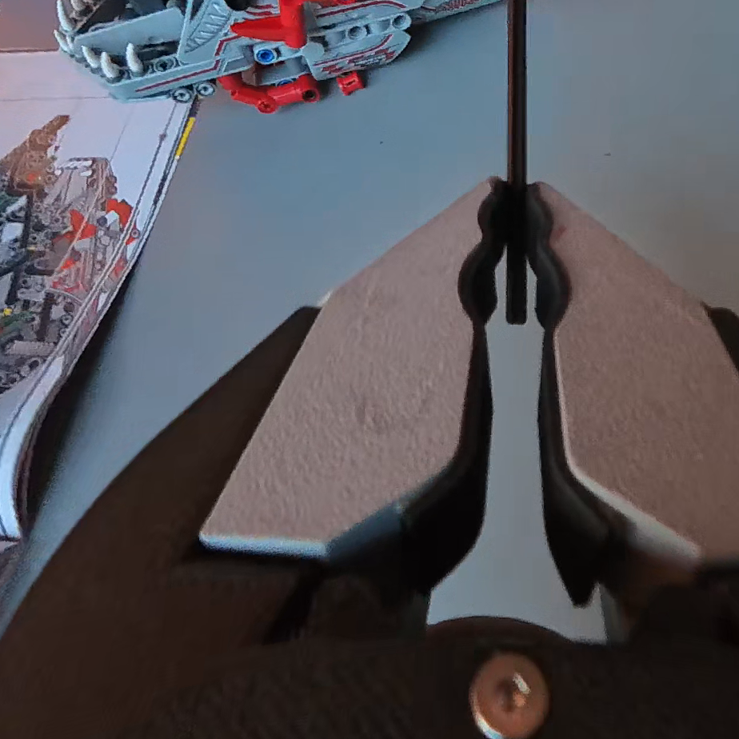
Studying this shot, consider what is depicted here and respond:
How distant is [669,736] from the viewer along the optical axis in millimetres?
50

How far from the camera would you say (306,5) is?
0.666ft

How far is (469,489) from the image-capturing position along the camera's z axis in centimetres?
7.7

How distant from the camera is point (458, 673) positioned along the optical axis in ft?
0.18

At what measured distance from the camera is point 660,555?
64 mm

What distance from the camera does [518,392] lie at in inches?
7.56

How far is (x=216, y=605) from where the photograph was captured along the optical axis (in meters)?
0.07

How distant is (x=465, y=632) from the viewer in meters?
0.18

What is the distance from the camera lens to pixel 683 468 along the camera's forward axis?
0.07 m
